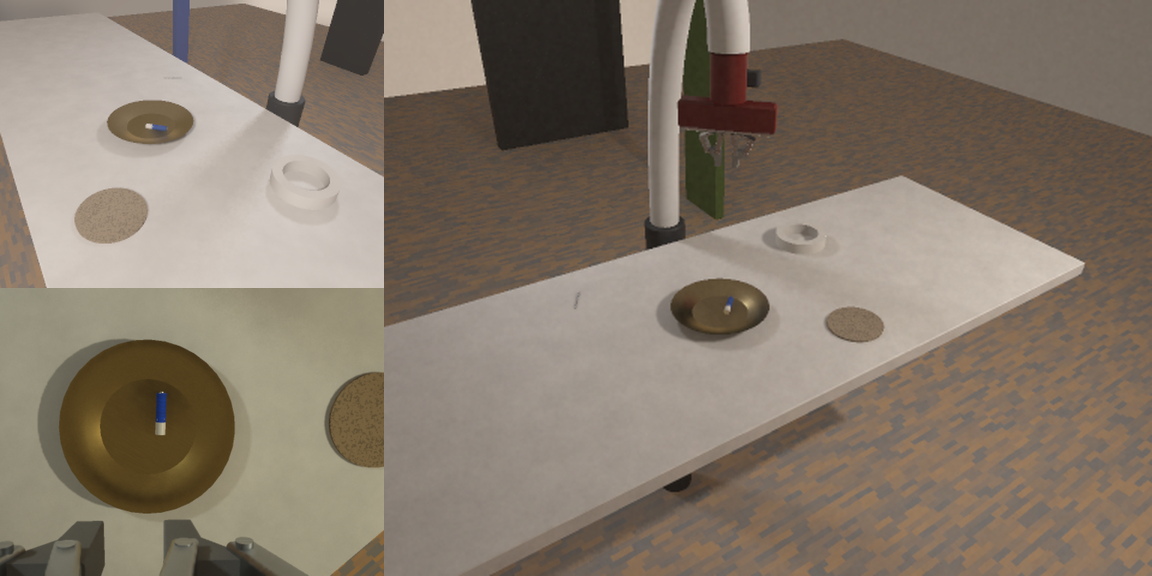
The distance from the point at (62,303) to the battery at (160,414) is 15.1 cm.
By my estimate, the plate at (126,422) is 39.7 cm from the camera.
The depth of the point at (18,520) is 40.7 cm.
The estimated distance from the plate at (126,422) to the coaster at (377,419) is 27.1 cm.
In camera coordinates, the coaster at (377,419) has a depth of 41.5 cm.
The camera is separated from the battery at (160,414) by 38.7 cm.
The distance from the camera to the point at (180,402) comes out to 39.8 cm.
The point at (136,548) sits 42.1 cm from the camera.
